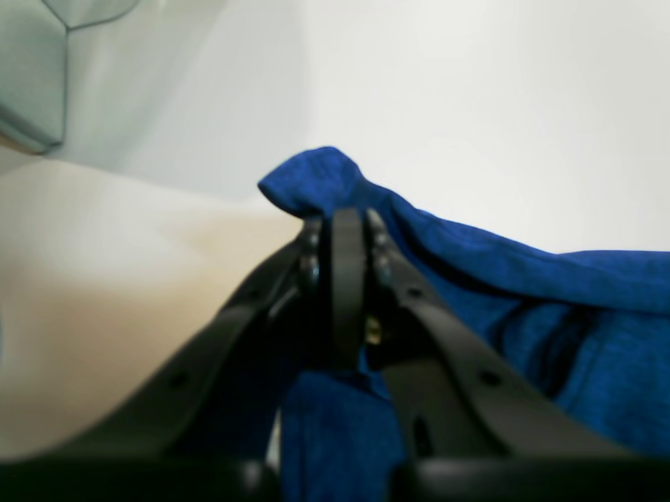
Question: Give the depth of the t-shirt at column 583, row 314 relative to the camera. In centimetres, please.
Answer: 17.1

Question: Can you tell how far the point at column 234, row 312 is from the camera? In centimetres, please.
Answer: 8.1

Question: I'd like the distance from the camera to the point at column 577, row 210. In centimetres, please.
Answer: 19.5

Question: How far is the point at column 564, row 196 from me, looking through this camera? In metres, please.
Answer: 0.198

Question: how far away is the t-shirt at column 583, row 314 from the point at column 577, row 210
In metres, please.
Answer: 0.057

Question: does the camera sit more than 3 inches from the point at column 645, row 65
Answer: yes

